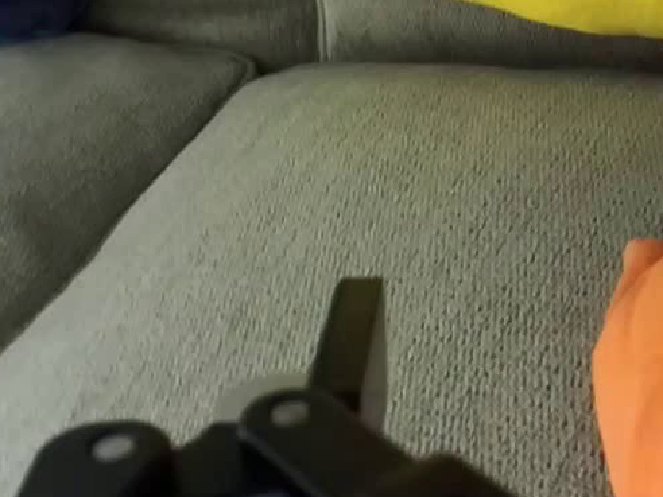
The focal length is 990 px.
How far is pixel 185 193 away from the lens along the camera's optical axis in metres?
0.512

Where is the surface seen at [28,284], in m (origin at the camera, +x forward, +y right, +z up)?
(0.546, -0.155, -0.018)

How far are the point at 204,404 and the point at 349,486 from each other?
297 mm

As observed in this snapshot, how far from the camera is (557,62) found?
530 millimetres

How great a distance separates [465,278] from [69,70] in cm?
36.1

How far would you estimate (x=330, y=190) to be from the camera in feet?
1.472

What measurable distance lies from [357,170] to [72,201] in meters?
0.197

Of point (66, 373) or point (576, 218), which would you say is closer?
point (576, 218)

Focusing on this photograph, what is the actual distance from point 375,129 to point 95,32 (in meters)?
0.303

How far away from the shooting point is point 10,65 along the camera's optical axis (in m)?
0.648

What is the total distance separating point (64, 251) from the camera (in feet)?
1.843

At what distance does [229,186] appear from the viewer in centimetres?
49.1

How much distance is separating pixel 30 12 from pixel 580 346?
18.29 inches

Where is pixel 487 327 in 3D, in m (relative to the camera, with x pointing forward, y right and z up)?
(0.356, 0.057, -0.029)

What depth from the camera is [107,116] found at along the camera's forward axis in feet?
1.999

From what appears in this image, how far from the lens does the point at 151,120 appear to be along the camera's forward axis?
0.614m

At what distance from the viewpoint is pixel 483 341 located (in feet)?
1.157

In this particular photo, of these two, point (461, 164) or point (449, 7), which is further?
point (449, 7)

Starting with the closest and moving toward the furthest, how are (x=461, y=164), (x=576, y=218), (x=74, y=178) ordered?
(x=576, y=218)
(x=461, y=164)
(x=74, y=178)

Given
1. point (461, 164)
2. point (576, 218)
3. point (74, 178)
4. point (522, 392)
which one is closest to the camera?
point (522, 392)

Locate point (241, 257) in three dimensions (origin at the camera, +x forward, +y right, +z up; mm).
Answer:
(443, -38, -4)

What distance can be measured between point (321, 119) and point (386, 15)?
12.4 centimetres
